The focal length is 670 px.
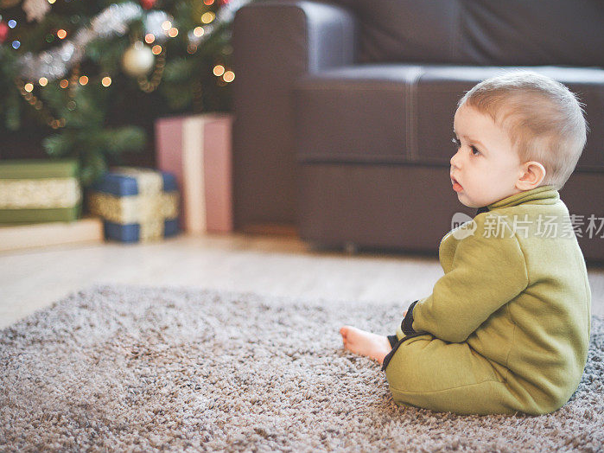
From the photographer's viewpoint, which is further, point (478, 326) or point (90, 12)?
point (90, 12)

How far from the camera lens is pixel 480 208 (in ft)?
3.30

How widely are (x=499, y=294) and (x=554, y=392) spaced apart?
0.17m

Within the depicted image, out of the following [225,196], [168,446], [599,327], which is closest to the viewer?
[168,446]

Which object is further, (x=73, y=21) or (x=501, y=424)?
(x=73, y=21)

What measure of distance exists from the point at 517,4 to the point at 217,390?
1644mm

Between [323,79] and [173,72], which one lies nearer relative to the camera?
[323,79]

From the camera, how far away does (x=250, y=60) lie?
194 centimetres

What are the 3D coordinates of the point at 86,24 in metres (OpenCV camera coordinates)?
(-0.66, -0.62, 2.03)

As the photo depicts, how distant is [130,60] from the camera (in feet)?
6.79

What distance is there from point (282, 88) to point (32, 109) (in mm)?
830

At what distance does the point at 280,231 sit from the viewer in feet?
6.91

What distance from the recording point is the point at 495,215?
932 mm

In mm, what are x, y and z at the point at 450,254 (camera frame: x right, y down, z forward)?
(229, 43, 1027)

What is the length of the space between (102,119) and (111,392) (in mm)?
1289

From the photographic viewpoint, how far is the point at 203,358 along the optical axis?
1150 millimetres

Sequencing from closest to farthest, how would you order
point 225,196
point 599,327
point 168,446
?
point 168,446 < point 599,327 < point 225,196

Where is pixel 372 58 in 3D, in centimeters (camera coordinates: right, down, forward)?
(24, -57, 225)

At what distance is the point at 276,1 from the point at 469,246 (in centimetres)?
124

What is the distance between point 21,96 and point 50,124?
0.13 metres

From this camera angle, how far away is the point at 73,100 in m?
2.08

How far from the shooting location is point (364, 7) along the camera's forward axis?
223cm

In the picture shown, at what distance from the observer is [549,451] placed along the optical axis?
0.86m
